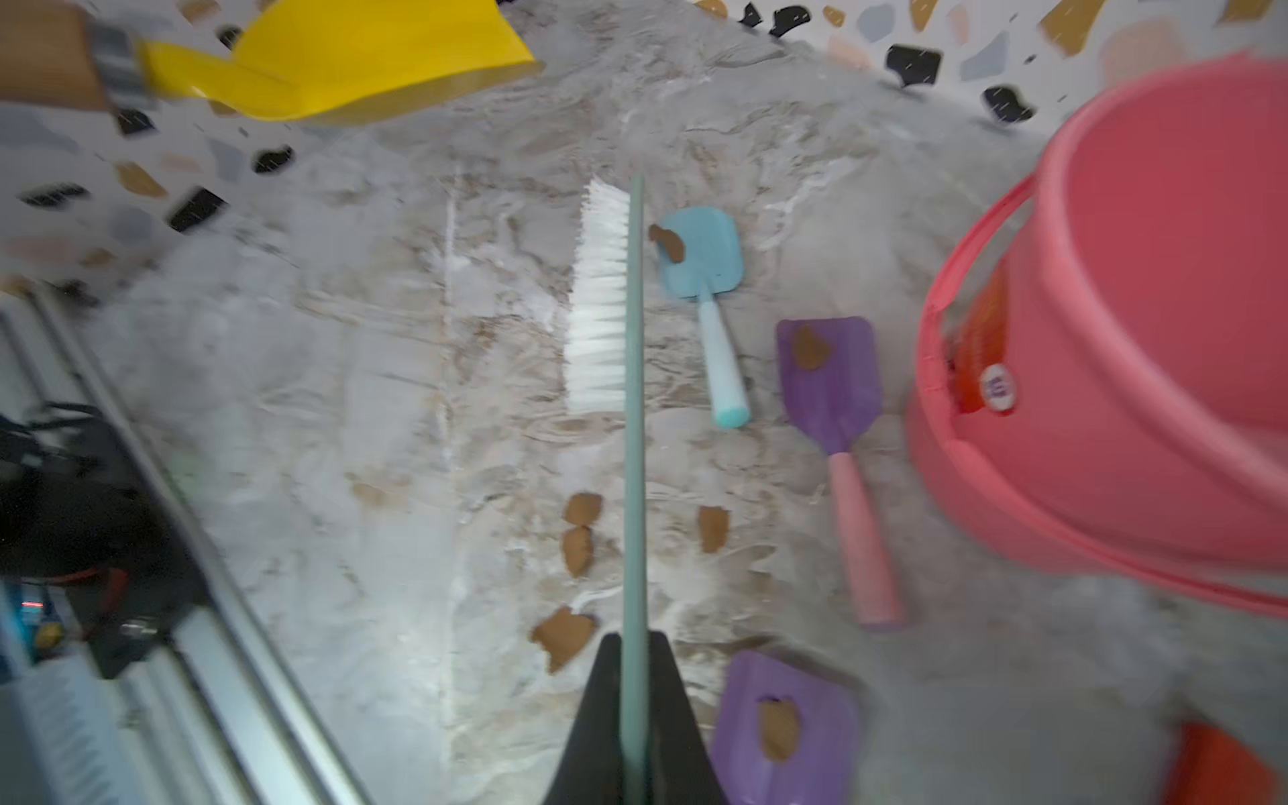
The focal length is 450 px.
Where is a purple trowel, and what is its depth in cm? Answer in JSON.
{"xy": [834, 392], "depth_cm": 33.1}
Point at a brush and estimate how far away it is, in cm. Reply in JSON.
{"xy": [606, 216], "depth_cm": 13.8}
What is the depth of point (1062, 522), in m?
0.20
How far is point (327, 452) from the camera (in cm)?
35.3
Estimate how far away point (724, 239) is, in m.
0.39
